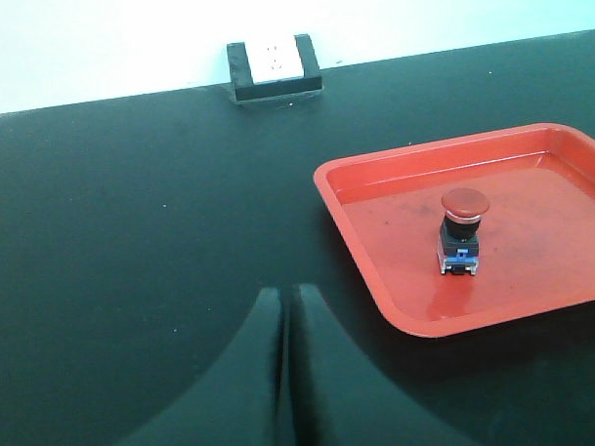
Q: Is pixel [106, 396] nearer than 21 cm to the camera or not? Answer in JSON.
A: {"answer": false}
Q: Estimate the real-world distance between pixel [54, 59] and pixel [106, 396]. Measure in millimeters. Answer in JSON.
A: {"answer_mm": 595}
